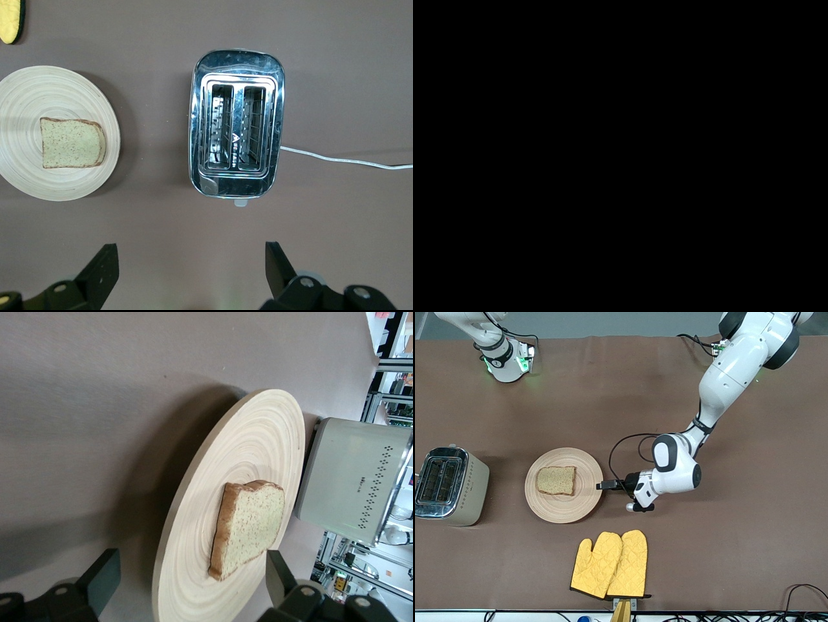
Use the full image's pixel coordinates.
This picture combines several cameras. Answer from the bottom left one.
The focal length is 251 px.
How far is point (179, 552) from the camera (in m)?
0.225
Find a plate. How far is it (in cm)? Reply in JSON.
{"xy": [259, 434], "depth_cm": 28.3}
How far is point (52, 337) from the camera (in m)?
0.126
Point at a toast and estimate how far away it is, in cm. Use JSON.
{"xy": [251, 522], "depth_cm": 31.5}
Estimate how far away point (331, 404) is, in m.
0.619
